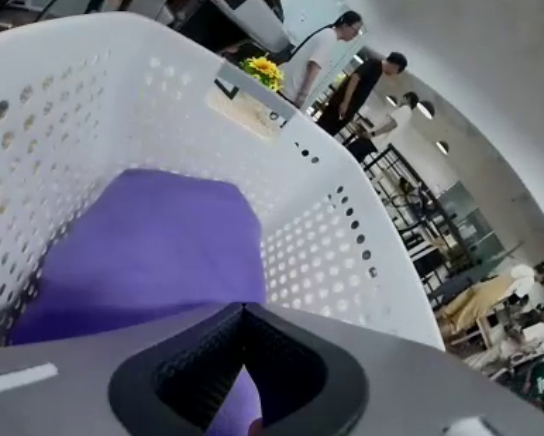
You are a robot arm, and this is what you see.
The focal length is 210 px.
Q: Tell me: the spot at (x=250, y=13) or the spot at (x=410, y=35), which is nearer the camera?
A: The spot at (x=250, y=13).
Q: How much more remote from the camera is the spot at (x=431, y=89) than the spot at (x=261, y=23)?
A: 8.4 ft.
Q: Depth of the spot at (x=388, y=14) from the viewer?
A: 9.0 ft.
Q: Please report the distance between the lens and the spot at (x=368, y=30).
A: 9.8 ft.
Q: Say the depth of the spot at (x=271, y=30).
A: 0.5 ft.
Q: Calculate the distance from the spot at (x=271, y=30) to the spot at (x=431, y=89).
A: 13.4 ft.
